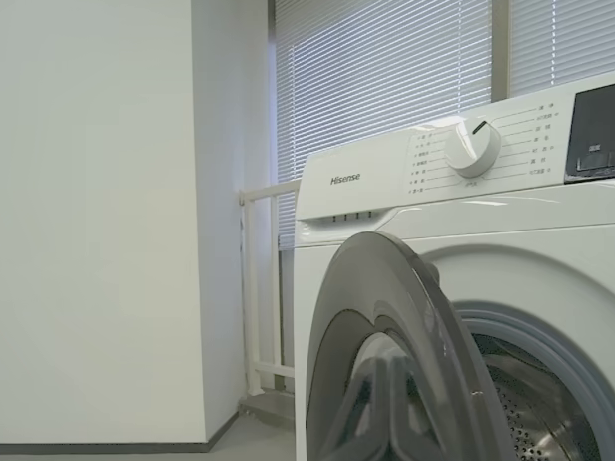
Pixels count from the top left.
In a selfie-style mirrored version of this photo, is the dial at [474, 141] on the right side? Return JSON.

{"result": "no"}

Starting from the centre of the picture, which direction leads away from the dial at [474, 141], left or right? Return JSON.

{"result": "left"}

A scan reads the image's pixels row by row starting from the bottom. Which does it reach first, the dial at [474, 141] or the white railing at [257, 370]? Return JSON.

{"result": "the white railing"}

